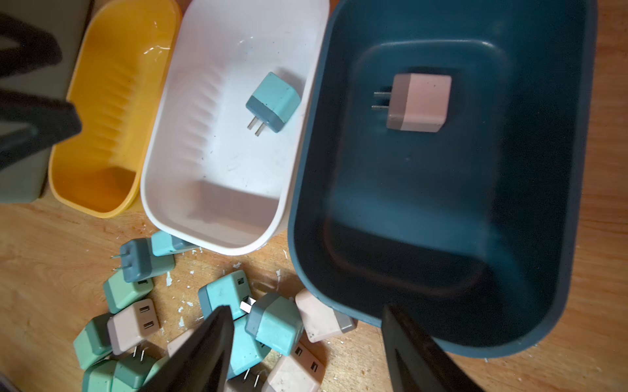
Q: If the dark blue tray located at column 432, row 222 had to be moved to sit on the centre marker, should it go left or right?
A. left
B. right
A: A. left
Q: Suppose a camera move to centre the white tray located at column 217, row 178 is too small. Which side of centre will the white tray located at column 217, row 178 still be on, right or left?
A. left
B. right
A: A. left
